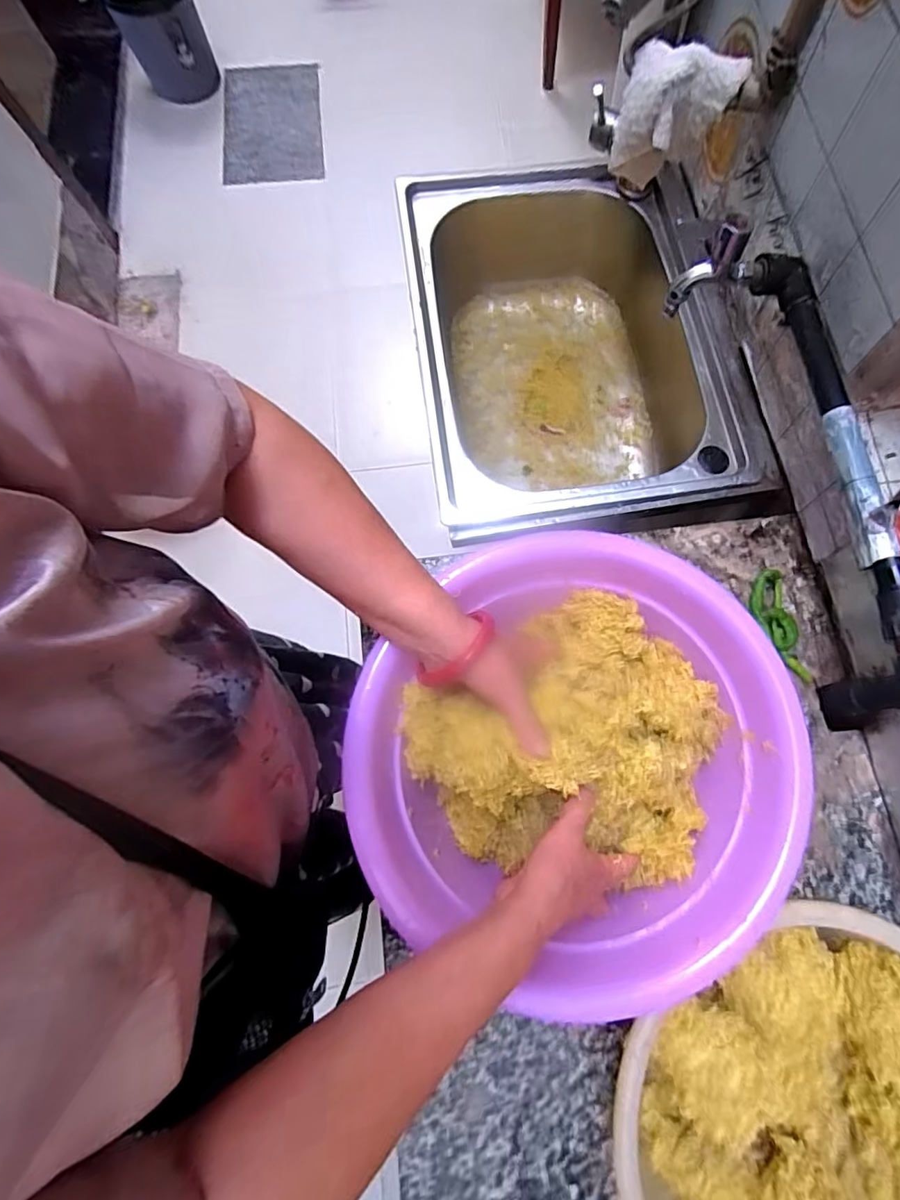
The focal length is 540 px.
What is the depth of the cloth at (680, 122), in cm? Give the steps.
Endpoints: (684, 44), (642, 189)
True size ~ 15.4 cm
Size in pixels = sqrt((684 - 642)**2 + (189 - 44)**2) = 151 px
Distance from the camera = focal length * true size / size in pixels = 540 * 15.4 / 151 = 55.1 cm
